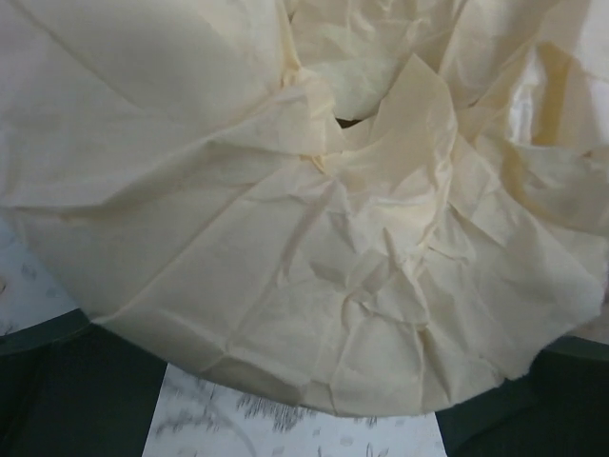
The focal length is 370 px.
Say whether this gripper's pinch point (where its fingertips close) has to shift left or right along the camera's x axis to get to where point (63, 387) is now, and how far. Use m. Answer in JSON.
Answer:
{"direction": "left", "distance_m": 0.046}

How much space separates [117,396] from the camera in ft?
0.32

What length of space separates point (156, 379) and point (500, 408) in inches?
3.96

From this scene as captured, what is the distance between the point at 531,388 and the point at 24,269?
0.539 ft

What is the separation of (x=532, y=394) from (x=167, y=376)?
140mm

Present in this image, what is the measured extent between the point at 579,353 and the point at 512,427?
0.02 metres

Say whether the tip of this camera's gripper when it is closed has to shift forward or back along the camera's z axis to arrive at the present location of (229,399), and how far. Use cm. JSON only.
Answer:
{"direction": "forward", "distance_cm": 2.2}

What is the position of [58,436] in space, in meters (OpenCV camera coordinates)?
(-0.048, 0.041, 0.074)

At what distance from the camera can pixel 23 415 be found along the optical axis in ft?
0.21

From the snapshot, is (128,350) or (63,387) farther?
(128,350)

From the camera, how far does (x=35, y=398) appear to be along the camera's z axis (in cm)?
6.7

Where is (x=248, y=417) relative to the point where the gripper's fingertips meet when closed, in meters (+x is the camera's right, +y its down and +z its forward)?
(-0.021, 0.070, 0.026)

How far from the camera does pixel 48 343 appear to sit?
0.244ft

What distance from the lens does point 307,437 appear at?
187 mm

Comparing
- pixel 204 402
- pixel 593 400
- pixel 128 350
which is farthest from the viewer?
pixel 204 402

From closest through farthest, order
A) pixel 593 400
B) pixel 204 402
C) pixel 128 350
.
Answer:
pixel 593 400 → pixel 128 350 → pixel 204 402

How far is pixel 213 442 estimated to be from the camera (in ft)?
0.56

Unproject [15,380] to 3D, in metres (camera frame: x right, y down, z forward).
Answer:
(-0.047, 0.025, 0.062)

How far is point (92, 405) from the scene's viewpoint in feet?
0.28

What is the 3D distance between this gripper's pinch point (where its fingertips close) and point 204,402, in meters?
0.07

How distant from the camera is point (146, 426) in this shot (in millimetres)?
115

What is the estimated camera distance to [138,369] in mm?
109

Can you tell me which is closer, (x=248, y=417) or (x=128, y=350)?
(x=128, y=350)

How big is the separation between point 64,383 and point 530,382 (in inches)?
3.60

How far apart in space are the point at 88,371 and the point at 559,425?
0.09 meters

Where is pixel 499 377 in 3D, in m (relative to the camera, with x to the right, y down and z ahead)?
(0.044, 0.032, 0.081)
